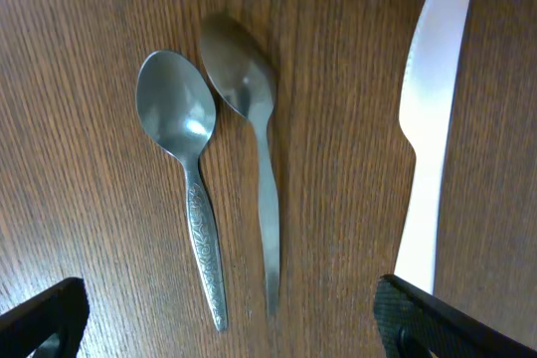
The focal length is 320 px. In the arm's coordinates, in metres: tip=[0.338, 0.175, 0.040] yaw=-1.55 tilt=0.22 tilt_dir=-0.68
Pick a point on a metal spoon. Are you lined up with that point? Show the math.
Metal spoon: pixel (174, 98)
Where the gripper would land: (215, 224)
Offset right in the picture ~ -0.015 m
Offset up in the picture ~ 0.054 m
Picture right, in the arm's axes = (cos(yaw), sin(yaw)) = (cos(-1.55), sin(-1.55)) = (0.021, -1.000)
Picture up, in the arm's axes = (-sin(yaw), cos(yaw)) = (1.000, 0.021)
Move = offset right * picture right + offset up * picture up = -0.015 * (0.021, -1.000) + 0.054 * (1.000, 0.021) = (0.054, 0.016) m
Target = tip + move = (0.338, 0.175) + (0.054, 0.016) = (0.392, 0.191) m
Distance to move = sqrt(0.054**2 + 0.016**2) = 0.056 m
Lined up (within 0.02 m)? 0.056 >= 0.02, so no
